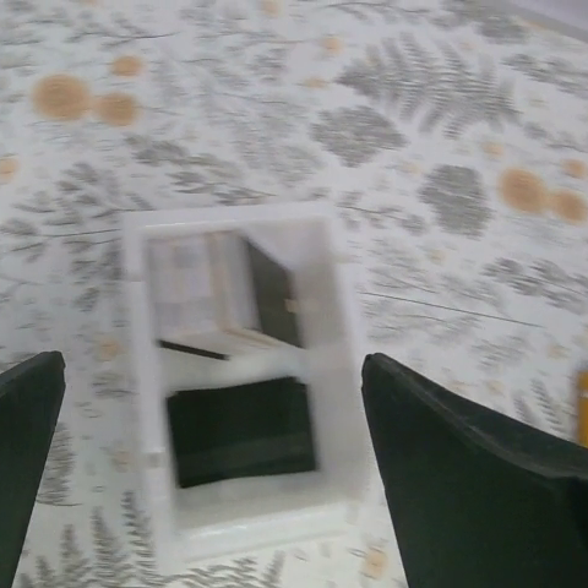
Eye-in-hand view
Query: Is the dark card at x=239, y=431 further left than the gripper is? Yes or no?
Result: No.
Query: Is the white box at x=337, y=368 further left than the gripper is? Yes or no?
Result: No.
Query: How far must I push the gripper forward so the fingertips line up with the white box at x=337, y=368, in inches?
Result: 3.2 in.
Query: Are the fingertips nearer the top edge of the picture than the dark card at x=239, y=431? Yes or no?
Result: Yes.
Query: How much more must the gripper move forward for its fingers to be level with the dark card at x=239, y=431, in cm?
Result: 6.2 cm.
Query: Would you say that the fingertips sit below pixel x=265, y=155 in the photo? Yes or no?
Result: Yes.
